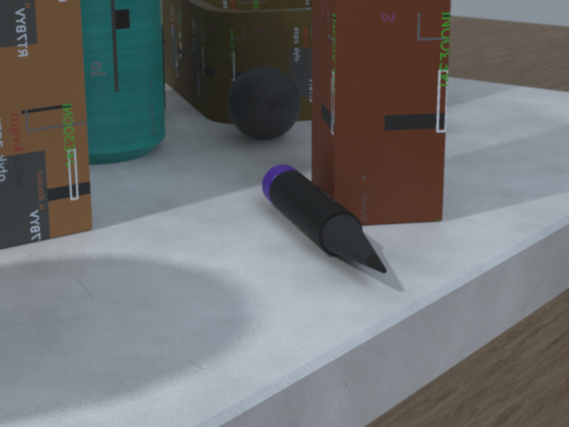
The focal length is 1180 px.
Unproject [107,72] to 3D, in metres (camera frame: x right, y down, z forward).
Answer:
(-0.072, -0.058, 0.481)

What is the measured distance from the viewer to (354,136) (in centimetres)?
40.5

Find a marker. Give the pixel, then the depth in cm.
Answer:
(319, 216), 38.4 cm

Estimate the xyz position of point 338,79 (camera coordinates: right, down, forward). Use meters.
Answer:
(0.018, -0.045, 0.398)

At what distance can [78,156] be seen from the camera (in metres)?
0.402

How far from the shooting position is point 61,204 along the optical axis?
402mm

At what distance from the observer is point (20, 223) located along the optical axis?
39.5cm

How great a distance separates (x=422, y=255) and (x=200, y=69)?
0.231 meters

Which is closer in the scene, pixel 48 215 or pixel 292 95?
pixel 48 215

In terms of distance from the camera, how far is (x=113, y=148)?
19.33 inches

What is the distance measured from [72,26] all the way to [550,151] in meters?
0.227

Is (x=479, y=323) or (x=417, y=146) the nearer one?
(x=479, y=323)

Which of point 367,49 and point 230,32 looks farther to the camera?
point 230,32

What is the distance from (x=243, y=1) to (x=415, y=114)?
0.300 m

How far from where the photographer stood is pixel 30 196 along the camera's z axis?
394 mm

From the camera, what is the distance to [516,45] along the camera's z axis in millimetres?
4690

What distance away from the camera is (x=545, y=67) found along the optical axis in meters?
4.240

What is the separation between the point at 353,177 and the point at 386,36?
5.0 centimetres
